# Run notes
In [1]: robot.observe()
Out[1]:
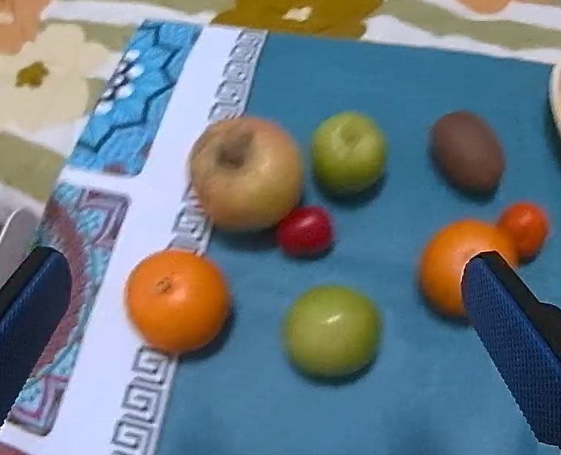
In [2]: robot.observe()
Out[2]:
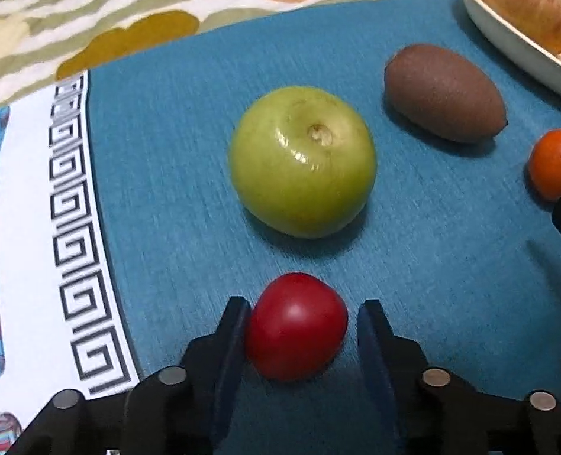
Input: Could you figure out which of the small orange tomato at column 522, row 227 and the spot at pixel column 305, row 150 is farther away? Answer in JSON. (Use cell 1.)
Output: {"answer": "spot at pixel column 305, row 150"}
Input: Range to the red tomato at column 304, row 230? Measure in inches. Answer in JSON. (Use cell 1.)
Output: {"answer_in": 11.3}
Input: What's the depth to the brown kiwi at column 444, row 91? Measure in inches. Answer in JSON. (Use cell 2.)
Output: {"answer_in": 5.6}
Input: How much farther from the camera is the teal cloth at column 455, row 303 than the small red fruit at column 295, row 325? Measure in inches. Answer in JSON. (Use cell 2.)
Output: {"answer_in": 1.0}
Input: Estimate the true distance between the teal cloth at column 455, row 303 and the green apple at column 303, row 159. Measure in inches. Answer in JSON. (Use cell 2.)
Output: {"answer_in": 3.3}
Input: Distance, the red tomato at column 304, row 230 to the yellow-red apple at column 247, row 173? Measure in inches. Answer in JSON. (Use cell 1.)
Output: {"answer_in": 2.0}
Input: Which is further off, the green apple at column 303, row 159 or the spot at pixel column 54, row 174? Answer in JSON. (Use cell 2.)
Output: {"answer": "spot at pixel column 54, row 174"}
